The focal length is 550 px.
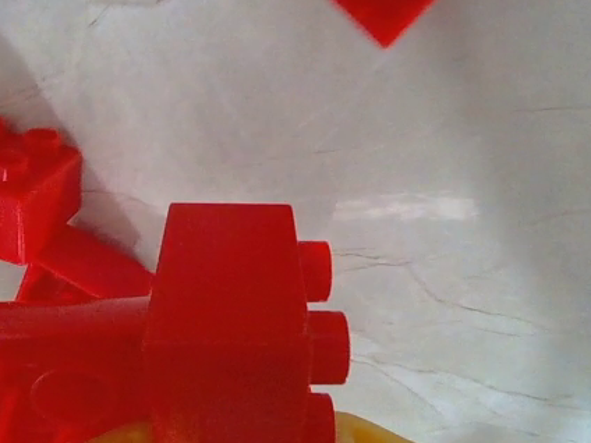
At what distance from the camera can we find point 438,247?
0.147 metres

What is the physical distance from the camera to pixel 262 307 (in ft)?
0.218

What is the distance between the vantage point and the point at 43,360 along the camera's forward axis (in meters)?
0.076

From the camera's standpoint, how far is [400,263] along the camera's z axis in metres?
0.151

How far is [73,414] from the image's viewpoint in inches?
3.20

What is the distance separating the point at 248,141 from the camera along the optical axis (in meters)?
0.139

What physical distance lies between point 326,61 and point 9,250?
87mm

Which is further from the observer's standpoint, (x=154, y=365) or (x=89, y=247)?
(x=89, y=247)

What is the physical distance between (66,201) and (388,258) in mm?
88

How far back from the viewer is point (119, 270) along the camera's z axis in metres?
0.150

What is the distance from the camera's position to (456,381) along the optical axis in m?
0.168

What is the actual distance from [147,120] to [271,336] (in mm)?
93

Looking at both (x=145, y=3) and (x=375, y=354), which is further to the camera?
(x=375, y=354)

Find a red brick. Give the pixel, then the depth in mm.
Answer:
(226, 351), 62 mm

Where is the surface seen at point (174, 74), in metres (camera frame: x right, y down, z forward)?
(-0.029, -0.036, 0.132)

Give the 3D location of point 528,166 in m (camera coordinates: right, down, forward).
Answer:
(0.054, -0.013, 0.135)
